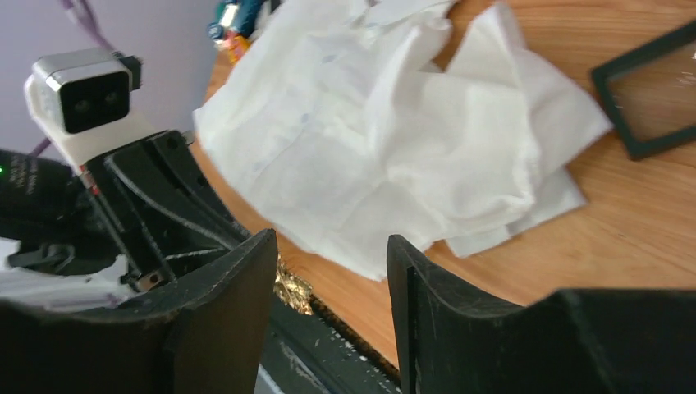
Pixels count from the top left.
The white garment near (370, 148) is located 14.6 cm from the end effector's fingertips.
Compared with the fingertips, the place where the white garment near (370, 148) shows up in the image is higher.
